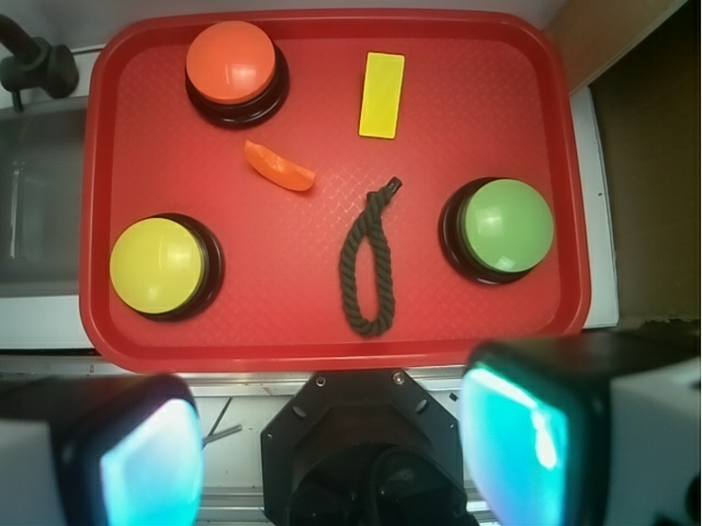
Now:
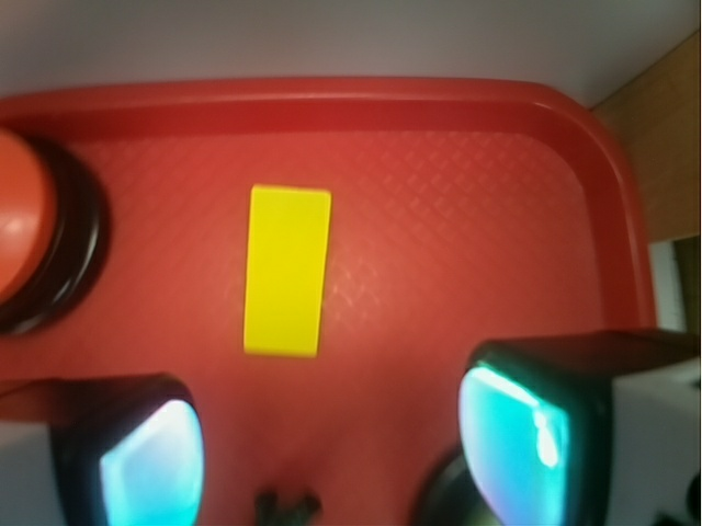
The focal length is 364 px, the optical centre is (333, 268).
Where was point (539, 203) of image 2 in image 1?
[509, 76]
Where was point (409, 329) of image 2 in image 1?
[440, 131]
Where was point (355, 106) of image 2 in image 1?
[414, 23]
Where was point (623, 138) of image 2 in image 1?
[555, 42]
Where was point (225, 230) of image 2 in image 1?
[348, 81]
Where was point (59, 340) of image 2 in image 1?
[265, 130]
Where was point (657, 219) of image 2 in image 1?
[571, 79]
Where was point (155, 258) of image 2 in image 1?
[313, 93]
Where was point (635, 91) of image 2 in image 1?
[559, 16]
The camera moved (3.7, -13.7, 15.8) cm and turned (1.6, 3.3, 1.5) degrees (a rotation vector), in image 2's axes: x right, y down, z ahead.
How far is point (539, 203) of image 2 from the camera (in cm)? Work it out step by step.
Match in image 1: (509, 76)
Lens distortion: too large to triangulate
Depth by eye ≈ 16.8 cm
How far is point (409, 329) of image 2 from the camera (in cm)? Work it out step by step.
Match in image 1: (440, 131)
Lens distortion: small
Without the rotation = (440, 131) rotated by (-1.6, -3.3, -1.5) degrees = (413, 142)
Shift in y = 142 - 329 = -187 px
Pixels from centre = 142 - 268 = -126 px
Depth = (focal length × move down - pixels from centre × move ahead) / shift = (364 × (-13.7) - (-126) × 15.8) / (-187) = (-4986.8 - (-1990.8)) / (-187) = -2996 / (-187) = 16.0 cm
